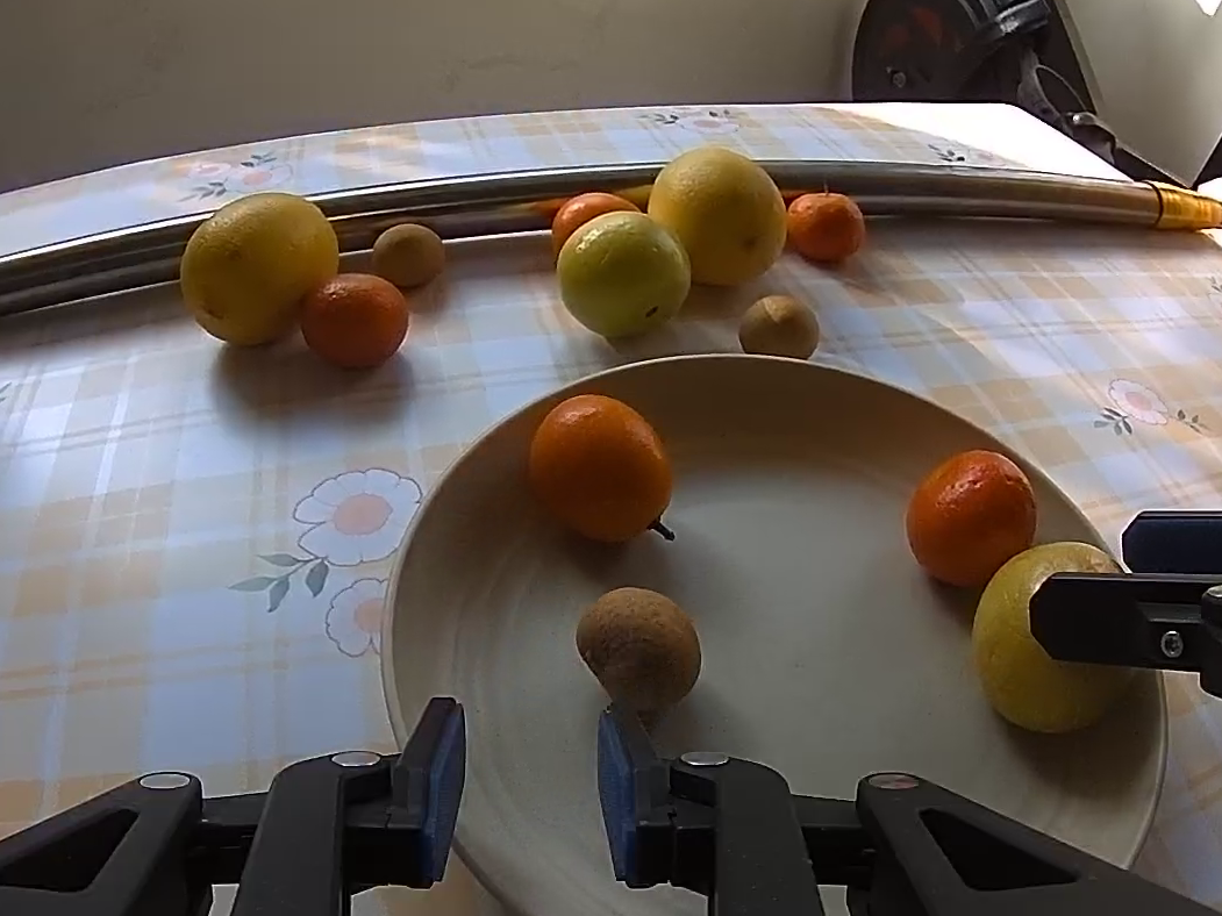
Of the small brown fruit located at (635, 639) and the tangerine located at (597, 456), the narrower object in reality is the small brown fruit.
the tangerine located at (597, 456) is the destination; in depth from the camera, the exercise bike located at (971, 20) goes closer
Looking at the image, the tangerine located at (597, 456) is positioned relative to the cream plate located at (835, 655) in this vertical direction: up.
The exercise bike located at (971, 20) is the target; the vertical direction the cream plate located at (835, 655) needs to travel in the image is up.
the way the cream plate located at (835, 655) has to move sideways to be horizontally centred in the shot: left.
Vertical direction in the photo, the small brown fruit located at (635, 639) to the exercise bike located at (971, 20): up.
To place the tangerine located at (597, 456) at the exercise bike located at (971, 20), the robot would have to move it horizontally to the right in the image.
